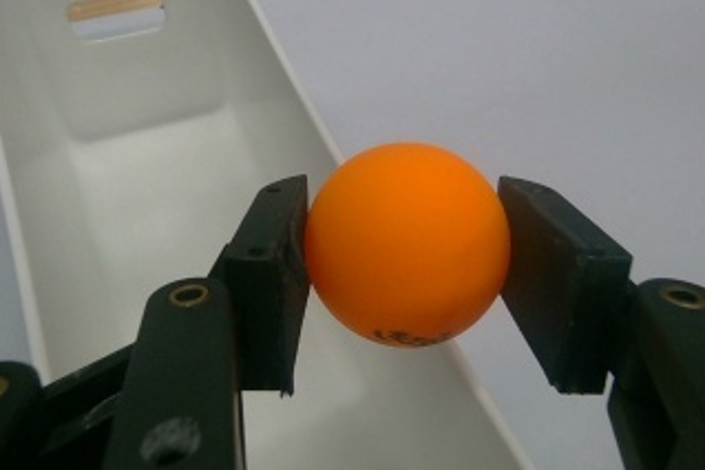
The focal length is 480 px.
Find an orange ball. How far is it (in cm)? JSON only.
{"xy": [407, 230], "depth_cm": 8.1}
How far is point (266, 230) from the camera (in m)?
0.083
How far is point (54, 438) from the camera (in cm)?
6.0
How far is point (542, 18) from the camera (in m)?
0.369
